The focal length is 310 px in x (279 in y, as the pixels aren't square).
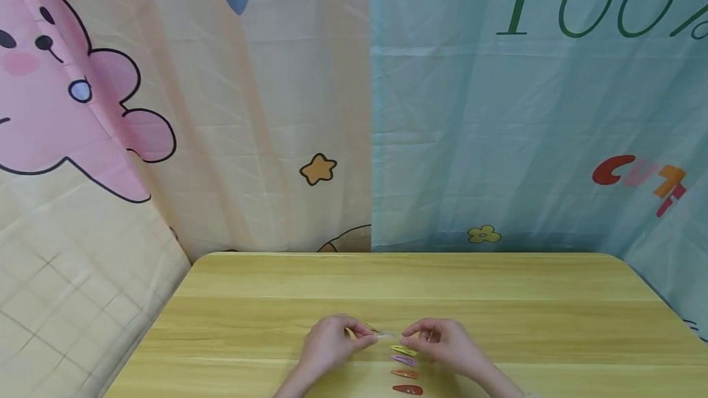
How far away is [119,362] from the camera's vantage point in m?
0.571

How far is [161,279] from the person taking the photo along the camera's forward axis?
673mm

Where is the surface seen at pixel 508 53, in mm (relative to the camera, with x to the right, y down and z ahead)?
(268, -279, 545)

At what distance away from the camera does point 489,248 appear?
0.839 metres

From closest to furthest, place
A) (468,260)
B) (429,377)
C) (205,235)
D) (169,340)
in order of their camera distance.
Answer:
(429,377) < (169,340) < (468,260) < (205,235)

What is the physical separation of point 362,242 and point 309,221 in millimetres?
164

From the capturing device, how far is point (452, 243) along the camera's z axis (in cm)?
85.5

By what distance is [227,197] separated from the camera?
0.714m

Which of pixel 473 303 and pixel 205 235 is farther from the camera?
pixel 205 235

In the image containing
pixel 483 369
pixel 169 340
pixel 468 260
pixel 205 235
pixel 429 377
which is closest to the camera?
pixel 483 369

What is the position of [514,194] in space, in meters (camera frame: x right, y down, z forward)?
(0.381, -0.012, 0.737)

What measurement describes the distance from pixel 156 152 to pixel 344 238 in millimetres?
472

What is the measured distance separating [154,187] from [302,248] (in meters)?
0.370

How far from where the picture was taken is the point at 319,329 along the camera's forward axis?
0.460m

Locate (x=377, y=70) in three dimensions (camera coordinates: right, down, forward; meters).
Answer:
(0.041, -0.244, 0.541)

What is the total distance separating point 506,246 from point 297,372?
2.134ft

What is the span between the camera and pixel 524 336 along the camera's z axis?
55.7 cm

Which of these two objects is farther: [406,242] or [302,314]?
[406,242]

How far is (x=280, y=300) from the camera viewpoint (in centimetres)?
63.5

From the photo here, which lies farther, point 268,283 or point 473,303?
point 268,283

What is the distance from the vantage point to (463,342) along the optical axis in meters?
0.430

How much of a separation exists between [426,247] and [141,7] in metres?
0.782

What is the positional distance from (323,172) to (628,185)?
0.694 meters
